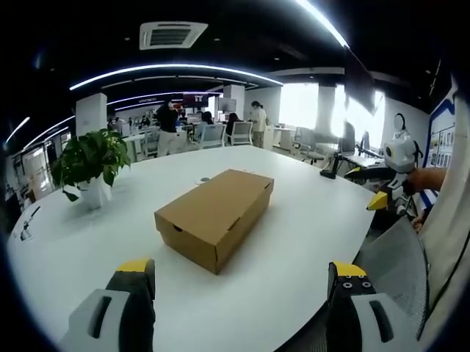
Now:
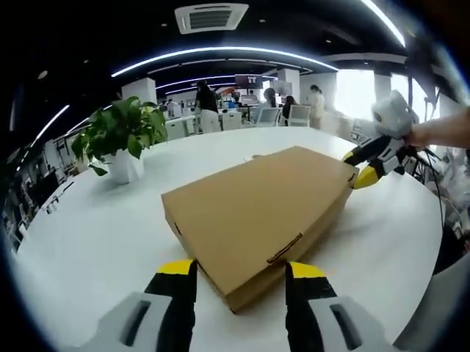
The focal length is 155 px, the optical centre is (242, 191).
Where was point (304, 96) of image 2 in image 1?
[248, 111]
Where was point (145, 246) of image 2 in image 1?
[136, 254]
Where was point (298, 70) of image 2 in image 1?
[244, 85]
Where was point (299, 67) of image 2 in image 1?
[245, 83]
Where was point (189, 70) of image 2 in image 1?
[139, 86]
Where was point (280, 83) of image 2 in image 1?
[225, 100]
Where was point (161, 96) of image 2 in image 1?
[111, 112]
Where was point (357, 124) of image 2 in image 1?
[298, 133]
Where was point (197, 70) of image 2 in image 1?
[147, 87]
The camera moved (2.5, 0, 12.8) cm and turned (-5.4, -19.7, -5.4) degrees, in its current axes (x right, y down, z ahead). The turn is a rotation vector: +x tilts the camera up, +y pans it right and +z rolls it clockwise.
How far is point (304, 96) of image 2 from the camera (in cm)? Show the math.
In image 1: (248, 111)
Lens distortion: too large to triangulate
Depth by eye ≈ 480.6 cm
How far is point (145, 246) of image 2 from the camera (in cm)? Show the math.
In image 1: (136, 254)
Lens distortion: too large to triangulate
Depth by eye ≈ 22.2 cm
